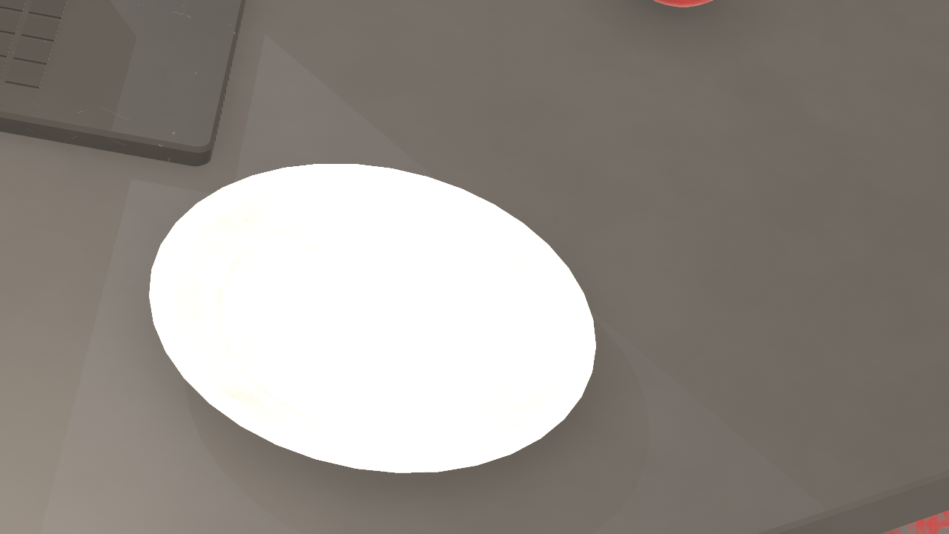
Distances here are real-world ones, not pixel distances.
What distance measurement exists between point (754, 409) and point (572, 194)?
6.10 inches

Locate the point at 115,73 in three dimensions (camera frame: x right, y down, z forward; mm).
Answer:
(-171, -92, 1185)

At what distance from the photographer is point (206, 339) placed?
3.479 ft

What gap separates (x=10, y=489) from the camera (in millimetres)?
992

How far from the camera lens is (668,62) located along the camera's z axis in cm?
129.8

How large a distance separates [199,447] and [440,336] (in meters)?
0.130

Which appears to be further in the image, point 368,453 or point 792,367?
point 792,367

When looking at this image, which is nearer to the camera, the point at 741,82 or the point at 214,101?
the point at 214,101

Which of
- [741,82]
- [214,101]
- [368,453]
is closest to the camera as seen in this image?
[368,453]

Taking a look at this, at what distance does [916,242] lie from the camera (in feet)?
4.012

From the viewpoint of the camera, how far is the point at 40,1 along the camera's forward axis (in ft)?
3.986

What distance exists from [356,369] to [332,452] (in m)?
0.066

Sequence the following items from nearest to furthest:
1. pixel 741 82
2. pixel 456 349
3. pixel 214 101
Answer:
pixel 456 349 < pixel 214 101 < pixel 741 82

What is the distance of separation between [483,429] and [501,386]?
0.034 m

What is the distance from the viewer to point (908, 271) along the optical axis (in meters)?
1.204

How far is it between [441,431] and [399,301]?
0.086 meters

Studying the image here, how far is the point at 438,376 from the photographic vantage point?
3.548 feet

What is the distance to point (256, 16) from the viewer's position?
49.64 inches

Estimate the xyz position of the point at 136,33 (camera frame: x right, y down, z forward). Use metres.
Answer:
(-0.165, -0.114, 1.212)

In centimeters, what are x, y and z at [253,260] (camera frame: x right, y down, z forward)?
(-9.9, -0.3, 111.1)

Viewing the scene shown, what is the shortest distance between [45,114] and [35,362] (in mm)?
153

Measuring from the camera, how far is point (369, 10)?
1.283 m
